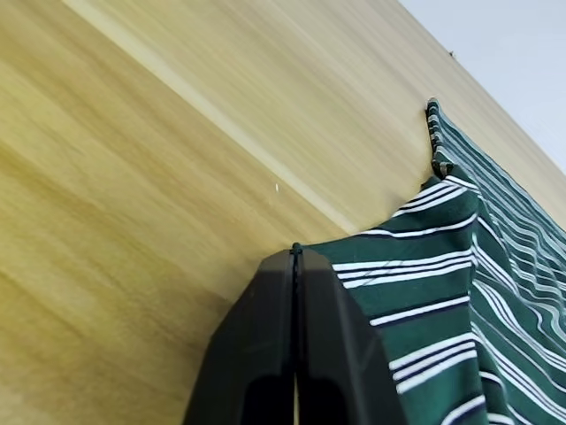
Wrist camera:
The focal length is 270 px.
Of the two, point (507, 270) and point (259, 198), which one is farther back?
Point (507, 270) is further away.

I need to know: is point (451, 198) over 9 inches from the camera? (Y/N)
N

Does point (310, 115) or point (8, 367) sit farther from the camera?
I think point (310, 115).

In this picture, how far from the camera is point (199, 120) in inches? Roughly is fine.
I'd say 5 inches.

